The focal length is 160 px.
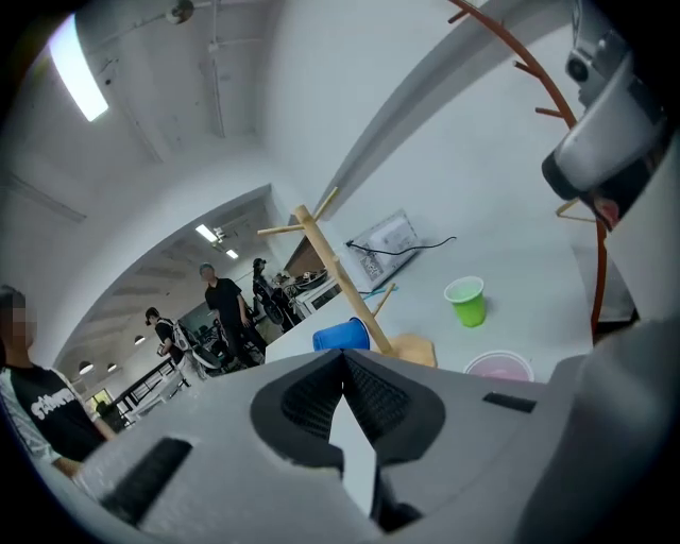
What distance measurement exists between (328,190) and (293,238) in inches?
75.58

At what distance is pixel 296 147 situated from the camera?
50.10 inches

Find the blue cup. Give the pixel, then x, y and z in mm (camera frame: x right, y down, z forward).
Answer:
[342,337], at (6, 102, 231)

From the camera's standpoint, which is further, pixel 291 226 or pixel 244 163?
pixel 244 163

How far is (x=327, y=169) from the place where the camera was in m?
1.152

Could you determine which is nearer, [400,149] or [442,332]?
[442,332]

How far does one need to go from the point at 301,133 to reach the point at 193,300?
5627 mm

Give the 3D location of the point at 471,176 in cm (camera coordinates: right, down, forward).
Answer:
(62.0, -43.6, 56.2)

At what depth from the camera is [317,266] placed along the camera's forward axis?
3.314 metres

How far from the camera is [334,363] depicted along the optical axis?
9.5 cm

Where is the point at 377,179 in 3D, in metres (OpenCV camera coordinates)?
(0.270, -0.634, 1.016)

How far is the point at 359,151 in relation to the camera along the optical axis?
3.045 feet

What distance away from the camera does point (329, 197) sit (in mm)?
242

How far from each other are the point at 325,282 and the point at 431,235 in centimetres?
107.5

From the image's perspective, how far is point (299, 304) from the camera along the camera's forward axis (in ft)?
5.706

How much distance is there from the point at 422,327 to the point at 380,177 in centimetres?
101.4

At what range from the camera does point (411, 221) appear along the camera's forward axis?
38.97 inches

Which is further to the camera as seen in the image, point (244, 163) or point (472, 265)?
point (244, 163)
